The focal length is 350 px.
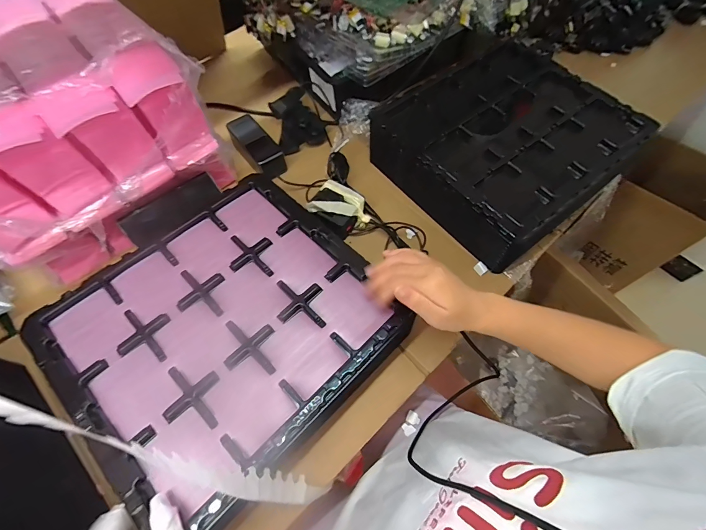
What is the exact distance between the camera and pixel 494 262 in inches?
21.67

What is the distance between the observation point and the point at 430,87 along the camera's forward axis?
631mm

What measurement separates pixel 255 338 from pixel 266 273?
0.305ft

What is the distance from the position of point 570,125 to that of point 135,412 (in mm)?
755

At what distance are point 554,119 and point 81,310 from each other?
0.761 m

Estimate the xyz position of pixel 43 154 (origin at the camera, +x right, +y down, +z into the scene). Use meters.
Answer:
(-0.362, -0.129, 0.427)

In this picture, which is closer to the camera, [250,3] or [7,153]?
[7,153]

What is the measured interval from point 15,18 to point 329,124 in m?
0.456

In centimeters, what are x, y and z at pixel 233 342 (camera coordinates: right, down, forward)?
(-14.9, 9.8, 44.0)

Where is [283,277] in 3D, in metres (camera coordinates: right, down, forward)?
(-0.094, 0.018, 0.484)

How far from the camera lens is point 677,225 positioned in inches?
36.48

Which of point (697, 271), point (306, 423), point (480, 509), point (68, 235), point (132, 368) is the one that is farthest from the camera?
point (697, 271)

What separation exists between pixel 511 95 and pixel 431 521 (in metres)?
0.649

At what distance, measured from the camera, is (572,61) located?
34.22 inches

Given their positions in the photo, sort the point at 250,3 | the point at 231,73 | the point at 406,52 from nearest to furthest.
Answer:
the point at 406,52 < the point at 250,3 < the point at 231,73

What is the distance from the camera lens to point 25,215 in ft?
1.484

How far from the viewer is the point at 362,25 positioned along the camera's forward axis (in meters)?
0.588

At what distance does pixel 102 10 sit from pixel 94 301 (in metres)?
0.383

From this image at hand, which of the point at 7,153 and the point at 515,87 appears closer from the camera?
the point at 7,153

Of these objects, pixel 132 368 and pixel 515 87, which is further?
pixel 515 87

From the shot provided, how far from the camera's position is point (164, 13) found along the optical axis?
687mm

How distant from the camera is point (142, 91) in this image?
427 mm

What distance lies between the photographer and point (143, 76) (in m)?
0.424
